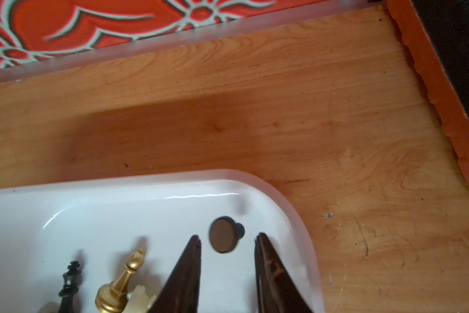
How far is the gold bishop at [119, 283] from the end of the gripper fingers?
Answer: 12.4 centimeters.
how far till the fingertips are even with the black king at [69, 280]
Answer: 3.3 centimeters.
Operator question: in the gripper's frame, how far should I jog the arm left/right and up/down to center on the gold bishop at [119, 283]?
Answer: Left: 8.8 centimeters, down: 8.3 centimeters.
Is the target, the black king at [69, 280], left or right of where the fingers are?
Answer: Left.
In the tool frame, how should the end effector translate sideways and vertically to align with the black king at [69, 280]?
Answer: Left: 13.6 centimeters, down: 9.1 centimeters.
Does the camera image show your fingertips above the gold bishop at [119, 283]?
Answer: Yes.
